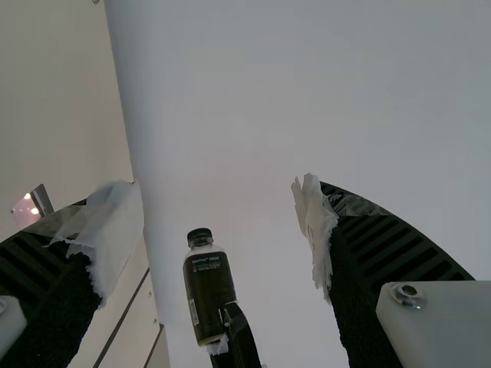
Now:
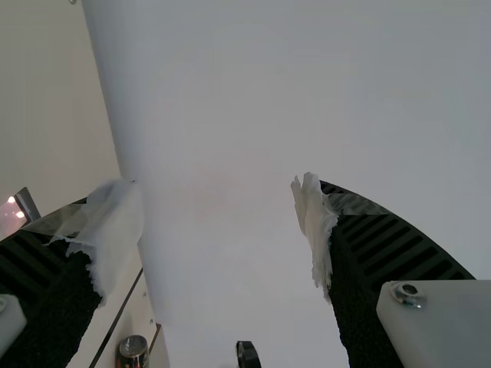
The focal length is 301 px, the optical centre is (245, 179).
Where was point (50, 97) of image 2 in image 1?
[68, 95]
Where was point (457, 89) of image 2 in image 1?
[478, 99]
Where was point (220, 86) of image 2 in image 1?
[236, 88]
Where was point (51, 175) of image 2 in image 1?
[65, 172]
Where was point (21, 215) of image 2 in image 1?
[36, 212]
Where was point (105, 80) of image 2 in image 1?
[121, 78]
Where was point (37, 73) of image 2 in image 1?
[58, 70]
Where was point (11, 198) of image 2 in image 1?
[27, 194]
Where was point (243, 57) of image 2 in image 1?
[261, 60]
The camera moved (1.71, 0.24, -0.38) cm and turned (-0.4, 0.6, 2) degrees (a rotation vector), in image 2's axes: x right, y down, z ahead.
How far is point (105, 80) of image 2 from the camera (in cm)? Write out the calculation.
In image 1: (121, 78)
Lens distortion: small
Corrected for the turn = (121, 78) rotated by (0.4, -0.6, -2) degrees = (113, 80)
Disparity in x = 113 - 105 = 8 px, too small to triangulate
Depth: about 54.4 cm
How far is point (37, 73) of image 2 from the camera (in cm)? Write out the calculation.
In image 1: (58, 70)
Lens distortion: small
Corrected for the turn = (58, 70) rotated by (0.4, -0.6, -2) degrees = (49, 74)
Disparity in x = 49 - 37 = 12 px
Pixels from centre = 49 - 245 = -196 px
Depth = (focal length * move right - pixels from centre * move ahead) / disparity = (301 * 1.71 - (-196) * (-0.38)) / 12 = (514.71 - 74.48) / 12 = 440.23 / 12 = 36.7 cm
